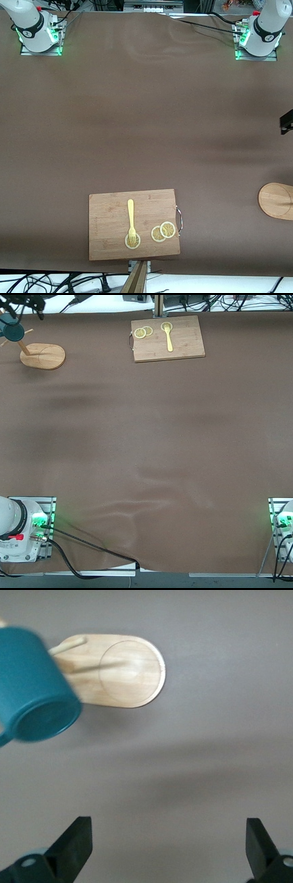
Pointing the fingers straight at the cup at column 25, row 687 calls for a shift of 14.1 cm to the left and 8.9 cm up.
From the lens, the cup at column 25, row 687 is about 24.5 cm away.
